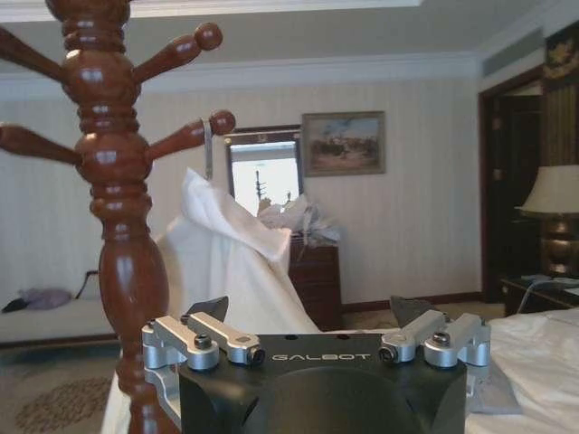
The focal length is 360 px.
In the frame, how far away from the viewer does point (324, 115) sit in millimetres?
3444

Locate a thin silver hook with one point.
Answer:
(207, 148)

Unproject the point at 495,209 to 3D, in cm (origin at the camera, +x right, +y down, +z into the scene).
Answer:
(200.2, -12.4, 348.6)

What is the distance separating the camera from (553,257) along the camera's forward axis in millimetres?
2351

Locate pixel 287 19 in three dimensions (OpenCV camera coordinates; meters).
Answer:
(-0.032, -1.451, 2.534)

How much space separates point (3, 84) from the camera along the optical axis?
321.3cm

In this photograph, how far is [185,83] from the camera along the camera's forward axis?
3332mm

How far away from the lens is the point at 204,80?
10.961ft

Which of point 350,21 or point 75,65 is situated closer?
point 75,65

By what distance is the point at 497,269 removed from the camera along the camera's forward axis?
3.531 metres

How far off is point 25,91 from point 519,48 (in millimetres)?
4330

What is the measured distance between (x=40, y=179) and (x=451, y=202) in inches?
157.52

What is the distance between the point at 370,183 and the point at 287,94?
1181 mm

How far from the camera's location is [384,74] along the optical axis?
3453 millimetres

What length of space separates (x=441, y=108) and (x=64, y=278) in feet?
13.238

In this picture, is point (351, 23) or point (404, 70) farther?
point (404, 70)

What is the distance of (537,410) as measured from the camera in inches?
40.85

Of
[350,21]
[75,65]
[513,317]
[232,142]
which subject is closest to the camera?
[75,65]
